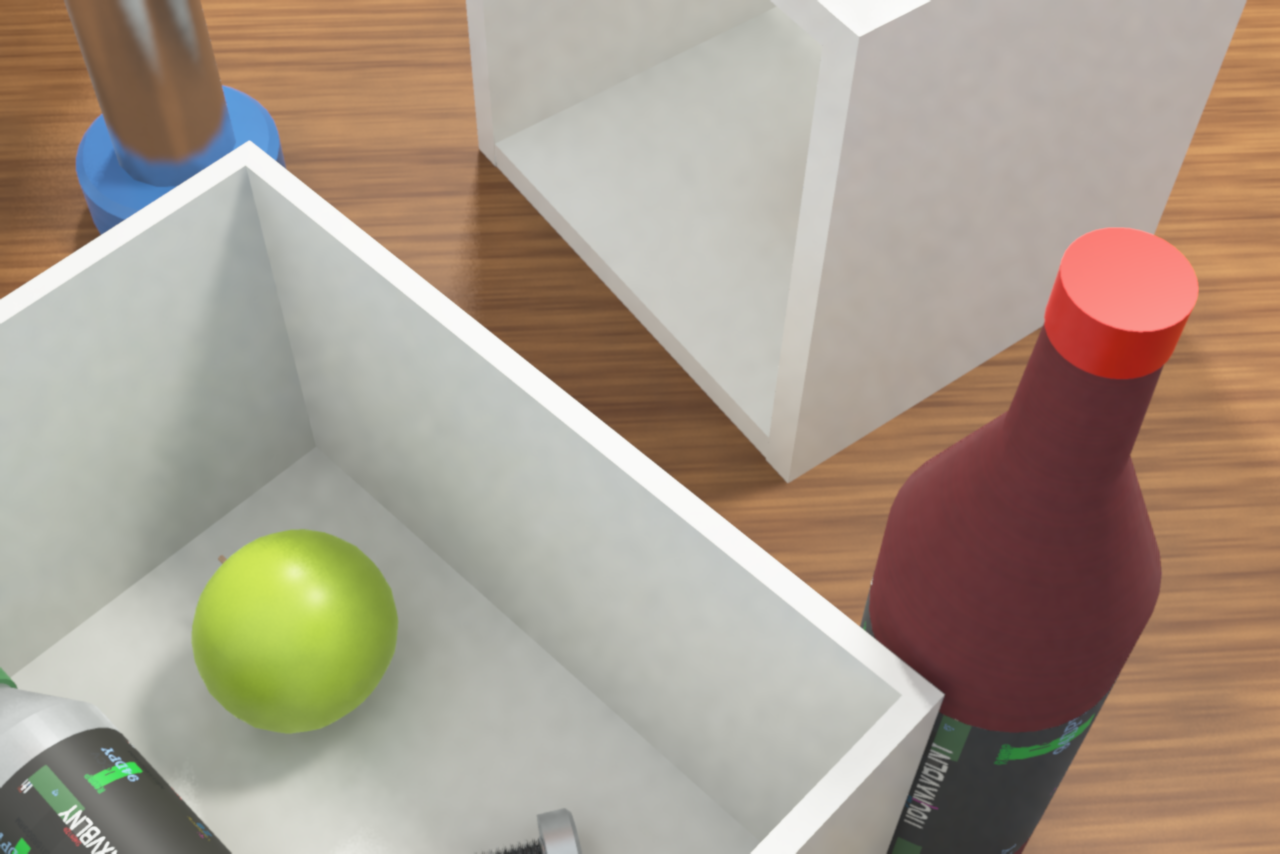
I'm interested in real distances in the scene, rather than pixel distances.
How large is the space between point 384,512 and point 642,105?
25.1 cm

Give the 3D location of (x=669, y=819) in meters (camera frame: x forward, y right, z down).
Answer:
(0.605, 0.011, 0.143)

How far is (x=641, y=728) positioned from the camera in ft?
2.03

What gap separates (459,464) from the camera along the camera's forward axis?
589 mm

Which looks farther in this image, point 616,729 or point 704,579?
point 616,729

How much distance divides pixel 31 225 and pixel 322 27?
183 mm

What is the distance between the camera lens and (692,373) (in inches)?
28.49

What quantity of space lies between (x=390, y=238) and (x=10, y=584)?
0.25m

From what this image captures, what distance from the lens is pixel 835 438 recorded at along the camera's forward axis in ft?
2.27

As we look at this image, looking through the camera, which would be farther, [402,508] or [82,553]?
[402,508]

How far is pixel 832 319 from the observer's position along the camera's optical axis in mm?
616

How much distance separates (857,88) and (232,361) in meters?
0.26

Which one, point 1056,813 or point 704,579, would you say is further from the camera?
point 1056,813

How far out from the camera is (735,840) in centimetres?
60.1

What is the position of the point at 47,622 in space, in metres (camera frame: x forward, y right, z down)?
(0.631, -0.225, 0.074)

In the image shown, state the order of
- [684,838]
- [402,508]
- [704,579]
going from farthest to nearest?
[402,508], [684,838], [704,579]

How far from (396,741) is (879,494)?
8.77 inches

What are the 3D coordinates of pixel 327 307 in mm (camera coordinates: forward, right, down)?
(589, -111, -42)

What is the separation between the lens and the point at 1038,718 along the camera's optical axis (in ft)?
1.51

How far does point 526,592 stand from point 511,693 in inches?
1.69

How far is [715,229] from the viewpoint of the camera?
2.485 ft

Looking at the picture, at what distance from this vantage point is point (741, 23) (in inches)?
33.03

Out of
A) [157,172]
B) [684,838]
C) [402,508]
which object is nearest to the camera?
[684,838]
